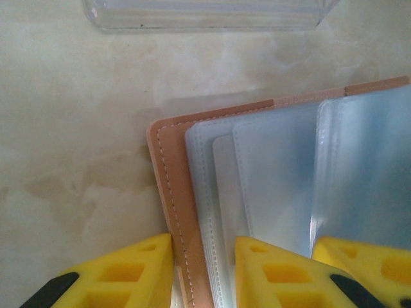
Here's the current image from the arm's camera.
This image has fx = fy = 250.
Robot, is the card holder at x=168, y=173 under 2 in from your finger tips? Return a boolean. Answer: True
